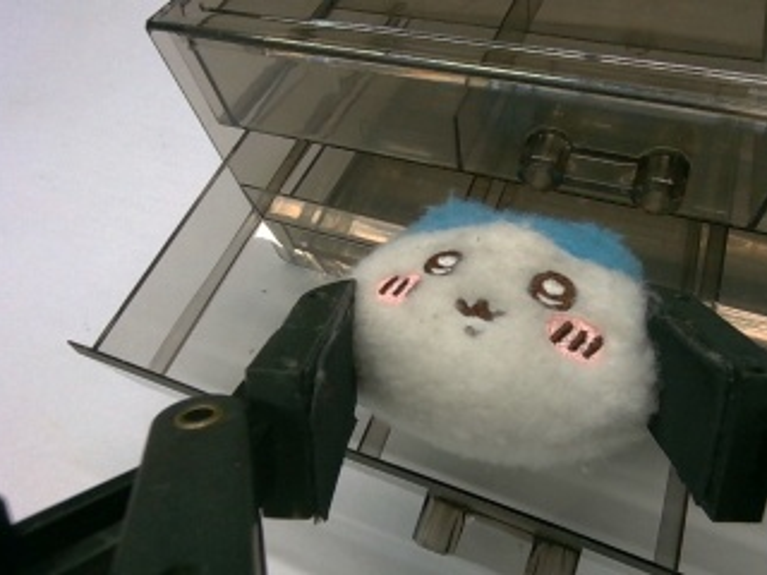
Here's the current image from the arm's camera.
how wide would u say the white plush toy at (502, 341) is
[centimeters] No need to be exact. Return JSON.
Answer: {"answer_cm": 5}
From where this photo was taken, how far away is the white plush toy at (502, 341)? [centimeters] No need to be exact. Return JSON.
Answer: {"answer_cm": 8}
